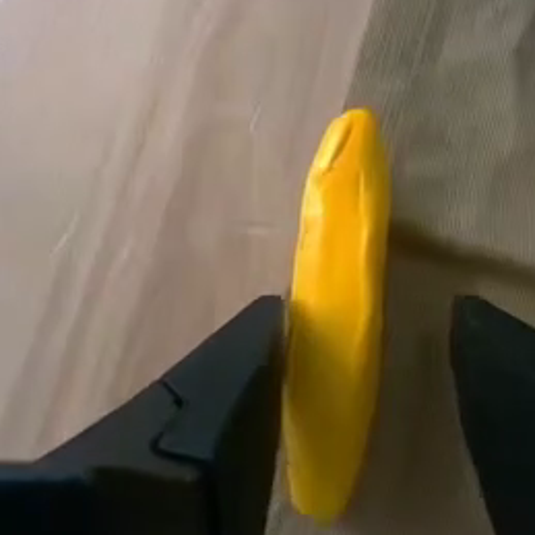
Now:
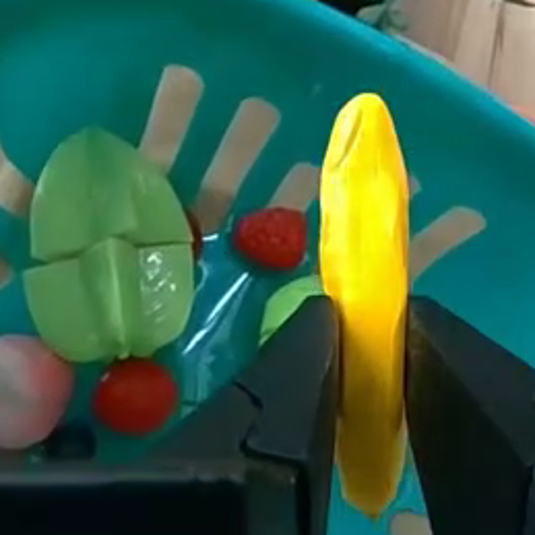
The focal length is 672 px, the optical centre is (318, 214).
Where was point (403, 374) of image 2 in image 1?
on the gripper
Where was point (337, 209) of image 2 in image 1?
moved
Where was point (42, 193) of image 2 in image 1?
out of view
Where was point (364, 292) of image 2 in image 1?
moved
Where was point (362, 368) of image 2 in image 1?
moved
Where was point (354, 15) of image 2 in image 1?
out of view
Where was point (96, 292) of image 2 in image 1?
out of view
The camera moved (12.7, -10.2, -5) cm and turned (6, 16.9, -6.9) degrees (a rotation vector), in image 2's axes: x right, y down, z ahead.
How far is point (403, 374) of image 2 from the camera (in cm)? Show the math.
Match in image 1: it moves with the camera, so can't triangulate
Depth ≈ 10.0 cm
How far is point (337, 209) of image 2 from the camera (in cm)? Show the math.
Match in image 1: it moved, so can't triangulate
Depth ≈ 10.9 cm
